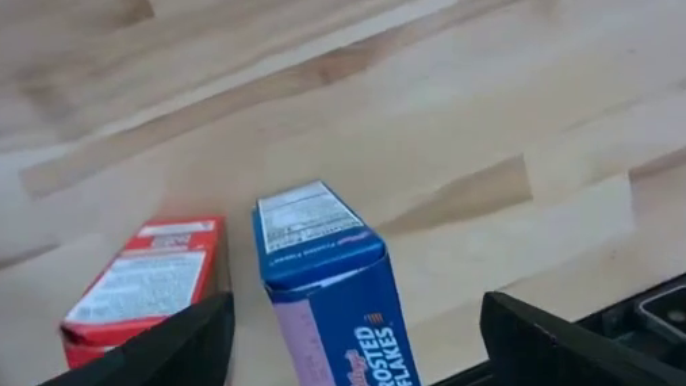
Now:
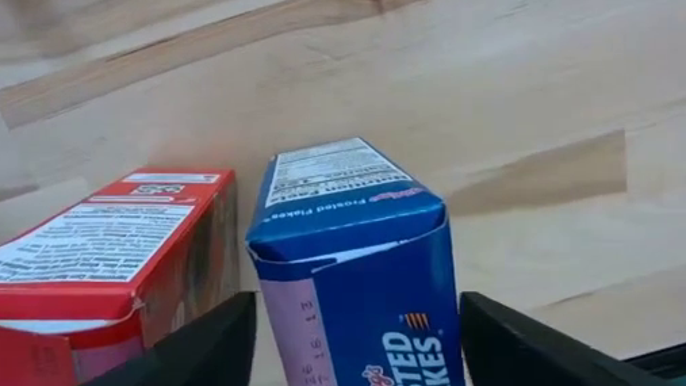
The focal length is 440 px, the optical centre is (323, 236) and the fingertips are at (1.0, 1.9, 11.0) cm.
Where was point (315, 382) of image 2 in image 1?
[314, 366]
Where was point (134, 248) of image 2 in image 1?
[177, 289]
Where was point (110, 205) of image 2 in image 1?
[141, 257]
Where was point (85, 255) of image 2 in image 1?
[145, 298]
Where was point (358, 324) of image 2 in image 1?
[338, 324]
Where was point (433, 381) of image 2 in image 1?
[391, 356]
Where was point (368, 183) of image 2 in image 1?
[334, 229]
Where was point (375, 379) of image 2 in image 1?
[354, 359]
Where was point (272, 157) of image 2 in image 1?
[255, 205]
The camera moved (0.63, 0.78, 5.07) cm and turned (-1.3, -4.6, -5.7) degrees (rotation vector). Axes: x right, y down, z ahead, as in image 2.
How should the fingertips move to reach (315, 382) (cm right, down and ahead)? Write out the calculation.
Match in image 1: (314, 366)
Lens distortion: small
Corrected for the turn = (314, 366) rotated by (1.3, 4.6, 5.7) degrees = (337, 356)
Disparity in y = 356 - 382 = -26 px
Pixels from centre = 356 - 236 = 120 px
Depth = (focal length * move down - pixels from centre * move ahead) / disparity = (440 * 0.78 - 120 * 5.07) / (-26) = (343.2 - 608.4) / (-26) = -265.2 / (-26) = 10.2 cm
Right of the camera = (x - centre x) * depth / focal length = (315 - 323) * 10.2 / 440 = -0.2 cm
Down from the camera = (y - centre y) * depth / focal length = (382 - 236) * 10.2 / 440 = 3.4 cm
From the fingertips = (right, down, depth) - fingertips = (-0.2, 3.4, 10.2) - (1.0, 1.9, 11.0) = (-1.2, 1.5, -0.8) cm
Between the fingers? maybe
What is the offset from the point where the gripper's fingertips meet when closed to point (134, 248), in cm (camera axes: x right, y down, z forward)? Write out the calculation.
Match in image 1: (177, 289)
Lens distortion: small
Corrected for the turn = (177, 289) rotated by (1.3, 4.6, 5.7) degrees = (212, 265)
Disparity in x = 212 - 134 = 78 px
Pixels from centre = 212 - 323 = -111 px
Depth = (focal length * move right - pixels from centre * move ahead) / disparity = (440 * 0.63 - (-111) * 5.07) / 78 = (277.2 - (-562.77)) / 78 = 839.97 / 78 = 10.8 cm
Right of the camera = (x - centre x) * depth / focal length = (134 - 323) * 10.8 / 440 = -4.6 cm
Down from the camera = (y - centre y) * depth / focal length = (248 - 236) * 10.8 / 440 = 0.3 cm
From the fingertips = (right, down, depth) - fingertips = (-4.6, 0.3, 10.8) - (1.0, 1.9, 11.0) = (-5.6, -1.6, -0.2) cm
Between the fingers? no
